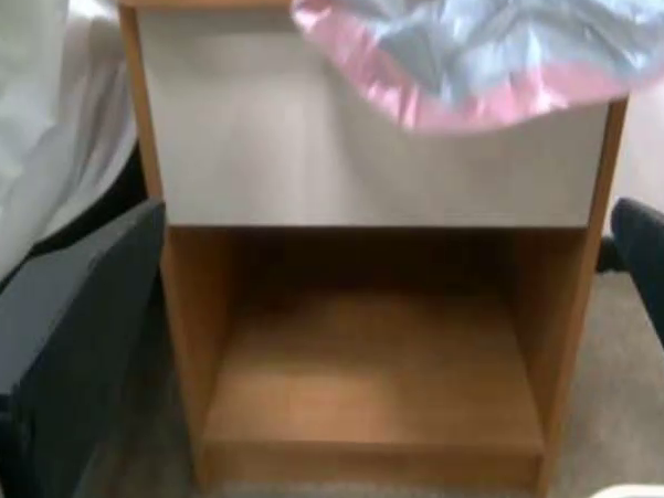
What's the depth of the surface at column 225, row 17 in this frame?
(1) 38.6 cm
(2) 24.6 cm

(1) 38.6 cm

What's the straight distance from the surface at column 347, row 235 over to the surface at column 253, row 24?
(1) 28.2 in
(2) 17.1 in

(2) 17.1 in

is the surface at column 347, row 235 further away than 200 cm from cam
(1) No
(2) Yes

(1) No

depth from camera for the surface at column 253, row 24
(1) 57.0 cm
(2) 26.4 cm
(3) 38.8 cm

(3) 38.8 cm

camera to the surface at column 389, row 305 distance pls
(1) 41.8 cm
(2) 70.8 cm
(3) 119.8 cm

(2) 70.8 cm

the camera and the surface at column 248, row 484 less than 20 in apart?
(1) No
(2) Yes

(1) No

